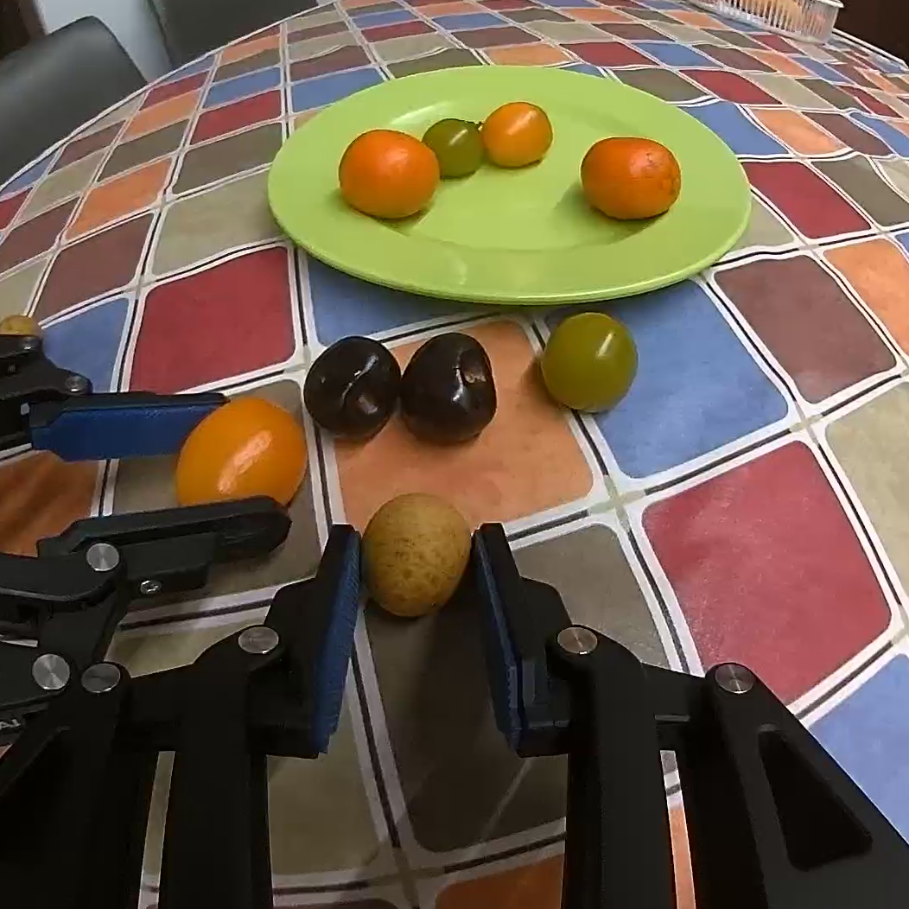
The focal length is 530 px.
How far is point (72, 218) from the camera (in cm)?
28.0
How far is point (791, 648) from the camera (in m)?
0.101
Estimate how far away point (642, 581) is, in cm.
12.1
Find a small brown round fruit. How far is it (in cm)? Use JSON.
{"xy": [416, 552], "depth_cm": 11.1}
